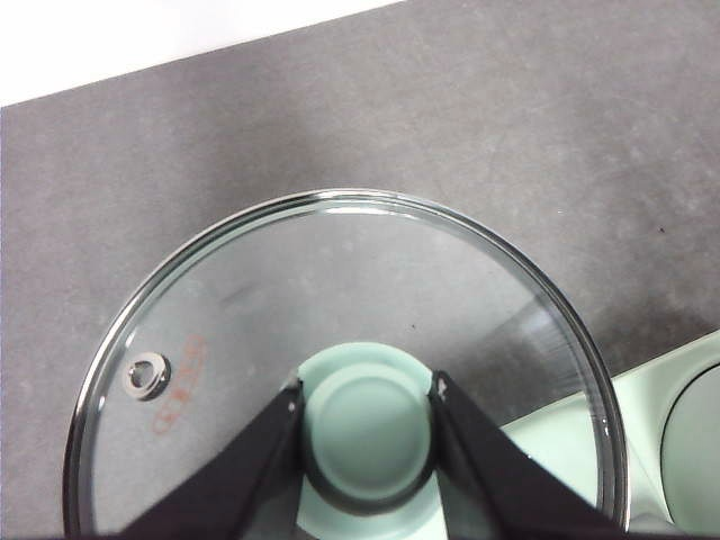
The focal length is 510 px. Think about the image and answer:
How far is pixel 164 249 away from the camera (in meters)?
0.385

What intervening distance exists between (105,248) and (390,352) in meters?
0.336

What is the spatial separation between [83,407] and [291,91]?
0.358 m

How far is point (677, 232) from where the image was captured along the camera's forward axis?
41.9 cm

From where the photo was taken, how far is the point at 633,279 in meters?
0.403

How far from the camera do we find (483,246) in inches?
6.54

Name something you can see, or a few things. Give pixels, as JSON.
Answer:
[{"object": "lid", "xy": [339, 339]}]

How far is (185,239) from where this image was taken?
38.9cm

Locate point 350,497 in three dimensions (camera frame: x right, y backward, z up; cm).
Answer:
(-0.4, -9.9, -4.4)

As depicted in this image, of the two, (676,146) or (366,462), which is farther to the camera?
(676,146)

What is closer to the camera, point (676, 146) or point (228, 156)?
point (228, 156)

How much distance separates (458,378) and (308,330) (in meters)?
0.111

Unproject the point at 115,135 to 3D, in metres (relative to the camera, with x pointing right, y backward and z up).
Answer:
(-0.204, -0.414, 0.109)

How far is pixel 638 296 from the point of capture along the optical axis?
1.307ft

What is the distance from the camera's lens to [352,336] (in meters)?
0.365

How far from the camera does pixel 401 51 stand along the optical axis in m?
0.465

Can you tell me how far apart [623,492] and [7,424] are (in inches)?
14.48
